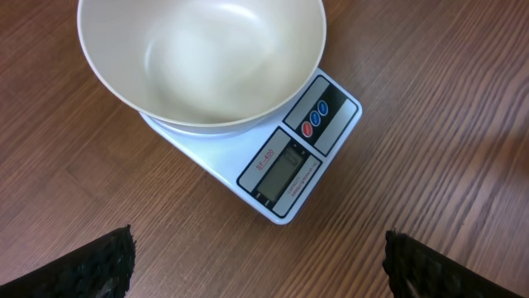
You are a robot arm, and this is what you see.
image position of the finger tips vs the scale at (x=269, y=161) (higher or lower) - Lower.
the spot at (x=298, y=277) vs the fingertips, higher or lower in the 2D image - Lower.
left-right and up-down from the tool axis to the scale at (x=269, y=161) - 0.004 m right, 0.047 m down.
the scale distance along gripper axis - 0.148 m.
